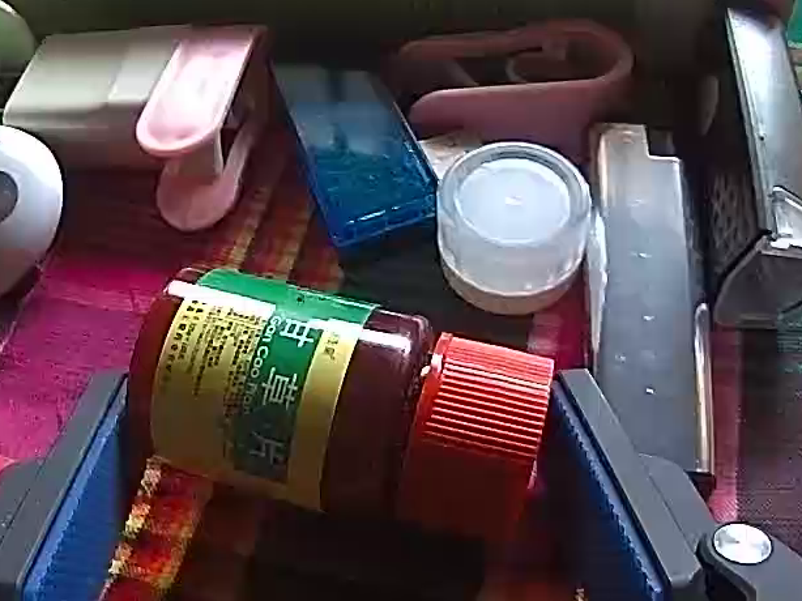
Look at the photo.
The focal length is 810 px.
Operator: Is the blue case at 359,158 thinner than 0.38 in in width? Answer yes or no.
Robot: No
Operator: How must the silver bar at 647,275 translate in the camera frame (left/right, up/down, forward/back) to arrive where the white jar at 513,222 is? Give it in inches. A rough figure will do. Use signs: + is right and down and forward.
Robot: [-1, +0, +0]
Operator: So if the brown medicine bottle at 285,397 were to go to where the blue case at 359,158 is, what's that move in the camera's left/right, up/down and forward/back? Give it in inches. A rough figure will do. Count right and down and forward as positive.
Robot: [+0, -1, +2]
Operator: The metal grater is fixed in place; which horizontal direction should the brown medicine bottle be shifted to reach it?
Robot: right
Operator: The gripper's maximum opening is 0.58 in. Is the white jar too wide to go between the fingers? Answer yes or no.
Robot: Yes
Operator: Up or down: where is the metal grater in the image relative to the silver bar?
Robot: up
